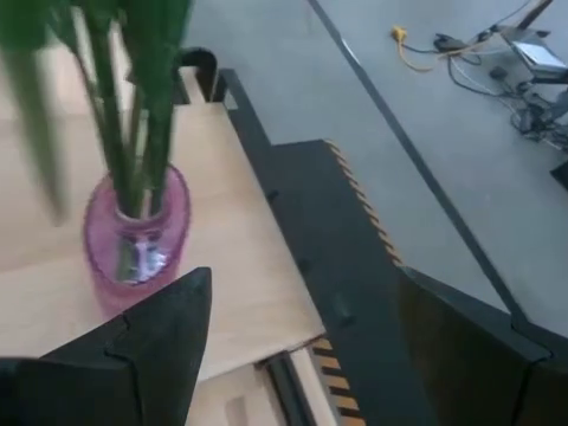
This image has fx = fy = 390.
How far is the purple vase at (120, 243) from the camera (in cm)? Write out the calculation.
Actual size ≈ 4.3 cm
Edge pixels: (84, 250), (187, 231)
Size in the image = √((187 − 84)² + (250 − 231)²) = 105 px
Depth = focal length × actual size ÷ size in the image = 390 × 4.3 ÷ 105 = 16.0 cm
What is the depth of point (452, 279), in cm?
160.2
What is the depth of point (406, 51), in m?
2.43
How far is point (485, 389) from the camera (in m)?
0.07
